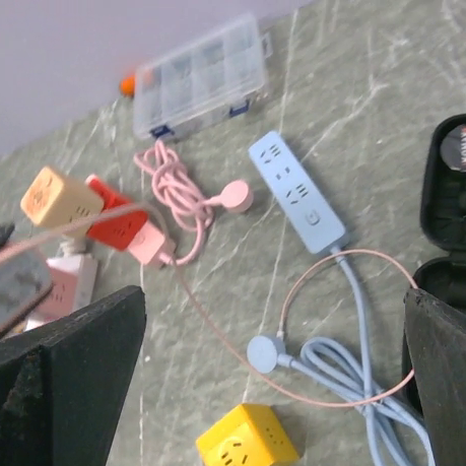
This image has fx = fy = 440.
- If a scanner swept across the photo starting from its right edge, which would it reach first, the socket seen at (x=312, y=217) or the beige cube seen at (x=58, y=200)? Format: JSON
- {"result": "the socket"}
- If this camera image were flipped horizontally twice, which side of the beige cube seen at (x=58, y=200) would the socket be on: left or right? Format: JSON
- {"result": "right"}
